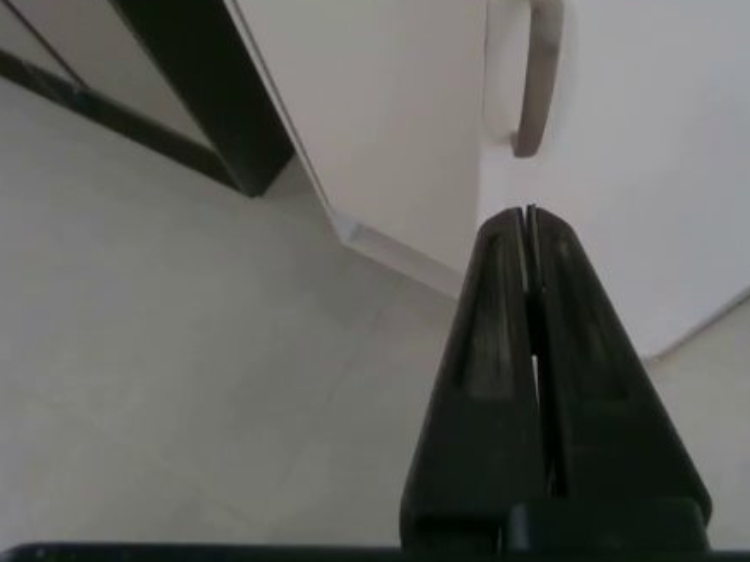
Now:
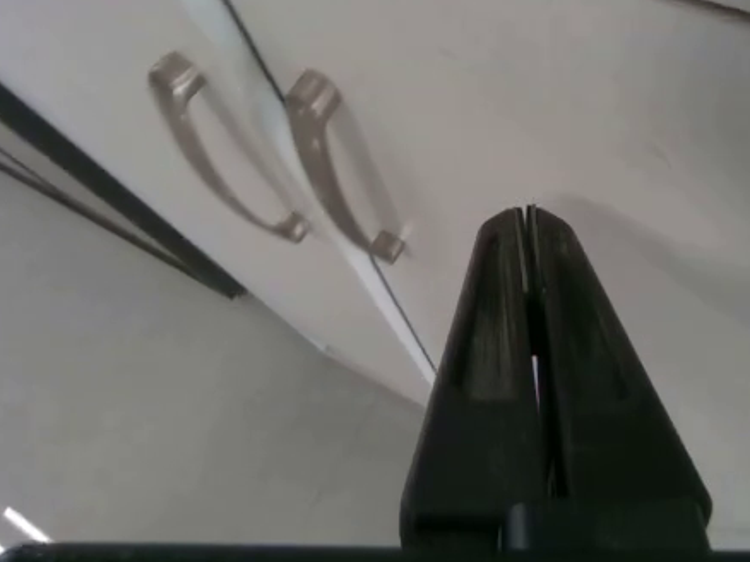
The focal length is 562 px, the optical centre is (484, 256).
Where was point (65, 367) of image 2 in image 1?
[91, 264]
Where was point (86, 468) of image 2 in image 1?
[120, 353]
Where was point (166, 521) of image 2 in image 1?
[204, 396]
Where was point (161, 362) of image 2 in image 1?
[189, 258]
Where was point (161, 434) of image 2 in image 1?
[193, 321]
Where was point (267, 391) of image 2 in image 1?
[295, 282]
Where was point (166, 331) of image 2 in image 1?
[192, 230]
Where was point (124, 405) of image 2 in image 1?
[154, 296]
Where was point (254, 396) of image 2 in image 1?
[282, 287]
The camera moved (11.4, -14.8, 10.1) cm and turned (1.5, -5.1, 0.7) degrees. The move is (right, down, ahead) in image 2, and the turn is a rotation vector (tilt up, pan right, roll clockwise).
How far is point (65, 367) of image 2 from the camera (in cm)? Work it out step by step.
In image 1: (91, 264)
Lens distortion: small
With the camera's turn undone = (91, 264) rotated by (-1.5, 5.1, -0.7) degrees = (161, 282)
Parallax in x = 161 − 65 = 96 px
Pixels from centre = 161 − 484 = -323 px
Depth = (focal length × move right − pixels from centre × move ahead) ÷ parallax = (562 × 11.4 − (-323) × 10.1) ÷ 96 = (6406.8 − (-3262.3)) ÷ 96 = 9669.1 ÷ 96 = 100.7 cm
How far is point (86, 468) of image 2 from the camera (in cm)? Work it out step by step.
In image 1: (120, 353)
Lens distortion: small
With the camera's turn undone = (120, 353) rotated by (-1.5, 5.1, -0.7) degrees = (187, 367)
Parallax in x = 187 − 86 = 101 px
Pixels from centre = 187 − 484 = -297 px
Depth = (focal length × move right − pixels from centre × move ahead) ÷ parallax = (562 × 11.4 − (-297) × 10.1) ÷ 101 = (6406.8 − (-2999.7)) ÷ 101 = 9406.5 ÷ 101 = 93.1 cm
